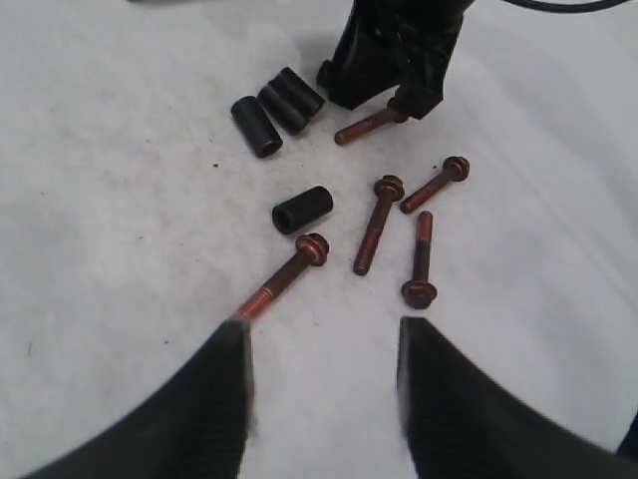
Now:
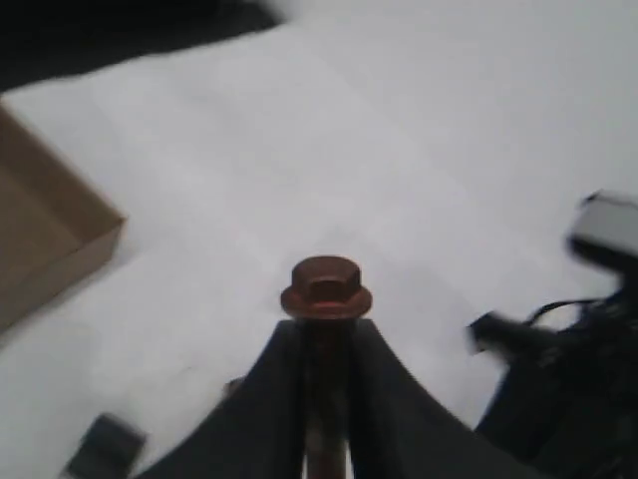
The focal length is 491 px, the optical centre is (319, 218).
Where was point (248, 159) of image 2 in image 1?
out of view
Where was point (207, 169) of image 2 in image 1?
out of view
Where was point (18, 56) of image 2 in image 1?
out of view
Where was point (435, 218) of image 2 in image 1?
out of view
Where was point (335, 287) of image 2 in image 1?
moved
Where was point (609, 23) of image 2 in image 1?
out of view
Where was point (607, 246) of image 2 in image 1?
moved
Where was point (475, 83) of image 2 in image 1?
out of view
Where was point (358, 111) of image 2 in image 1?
out of view
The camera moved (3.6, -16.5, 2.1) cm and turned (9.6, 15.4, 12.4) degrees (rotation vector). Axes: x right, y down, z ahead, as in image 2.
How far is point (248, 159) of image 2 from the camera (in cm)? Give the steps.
Match in image 1: out of view, so can't triangulate
Depth ≈ 60.6 cm
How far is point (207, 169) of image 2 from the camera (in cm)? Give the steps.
Match in image 1: out of view, so can't triangulate
Depth ≈ 55.3 cm
